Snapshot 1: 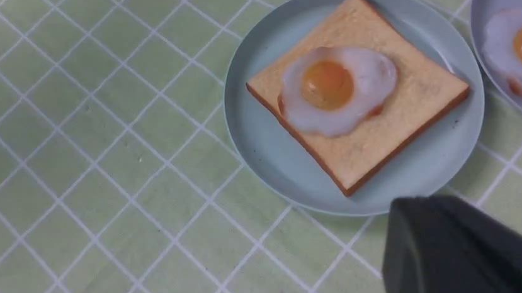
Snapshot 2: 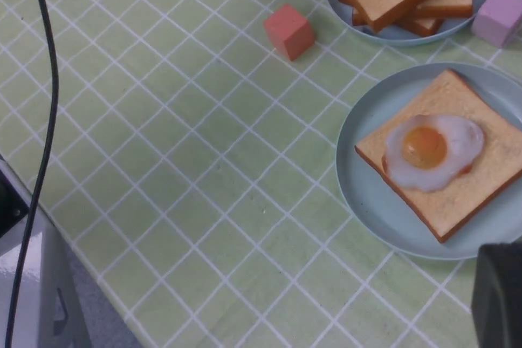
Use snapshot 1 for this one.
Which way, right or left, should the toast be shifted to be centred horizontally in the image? Left
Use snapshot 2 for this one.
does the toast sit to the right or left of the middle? Right
